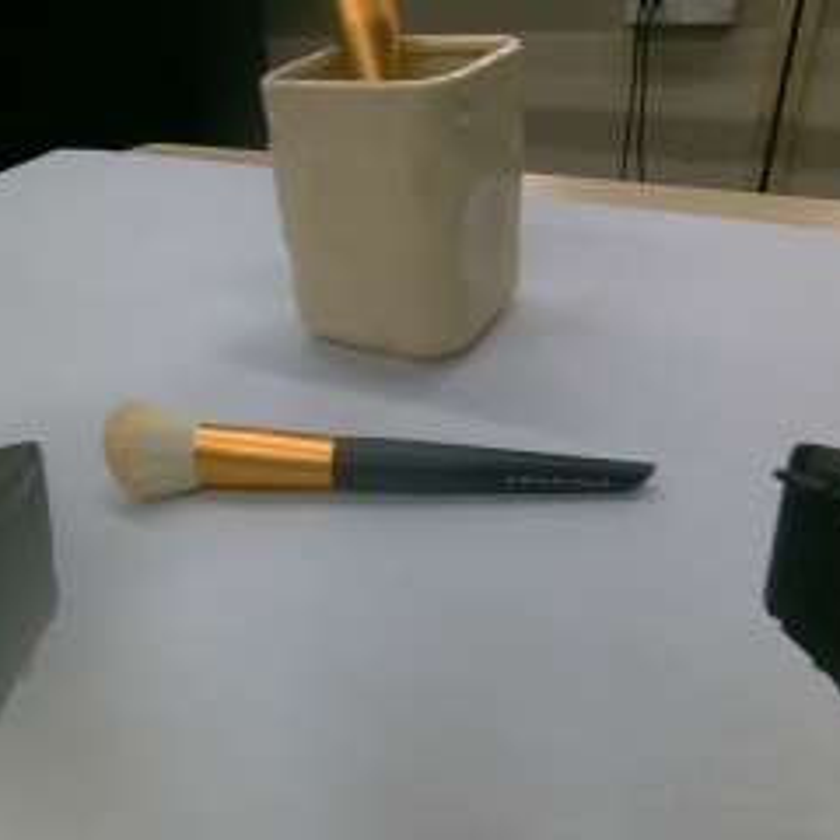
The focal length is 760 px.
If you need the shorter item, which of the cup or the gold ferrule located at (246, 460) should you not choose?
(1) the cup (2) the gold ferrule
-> 1
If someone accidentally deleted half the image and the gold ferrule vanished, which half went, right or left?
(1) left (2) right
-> 1
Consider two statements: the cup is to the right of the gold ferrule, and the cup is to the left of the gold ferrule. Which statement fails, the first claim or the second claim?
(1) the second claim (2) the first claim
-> 1
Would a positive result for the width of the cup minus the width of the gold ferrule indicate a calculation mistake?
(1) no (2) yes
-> 1
